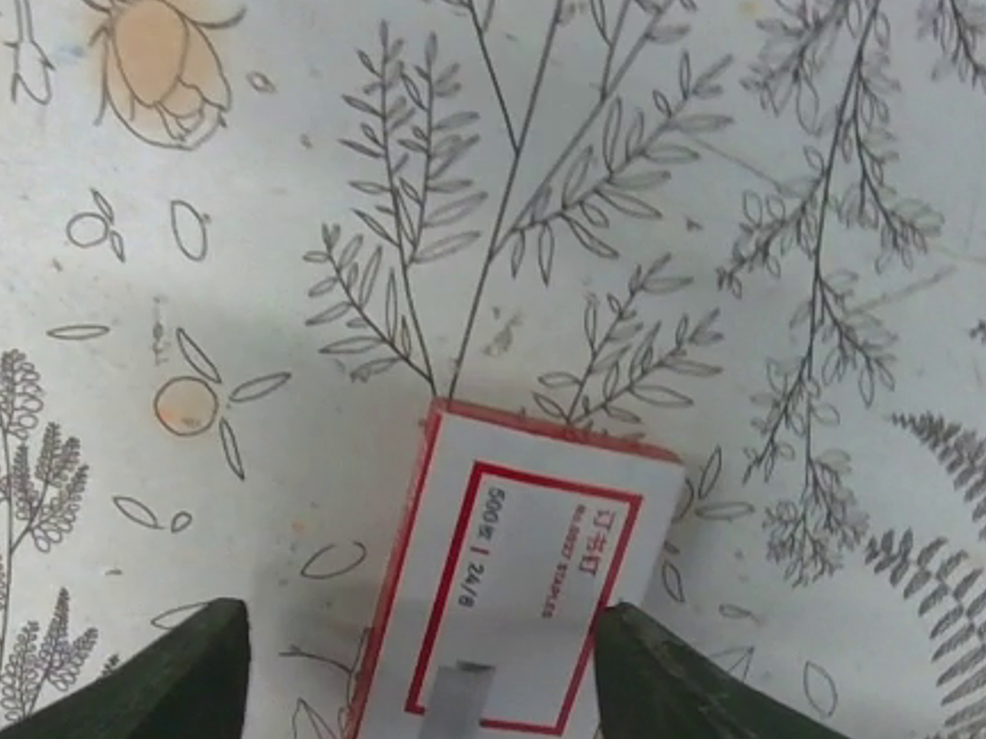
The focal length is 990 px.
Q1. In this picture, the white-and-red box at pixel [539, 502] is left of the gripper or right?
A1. That's right.

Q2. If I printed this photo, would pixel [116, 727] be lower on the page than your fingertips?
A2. Yes.

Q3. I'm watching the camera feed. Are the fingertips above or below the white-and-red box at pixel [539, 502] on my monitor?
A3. In the image, the fingertips are below the white-and-red box at pixel [539, 502].

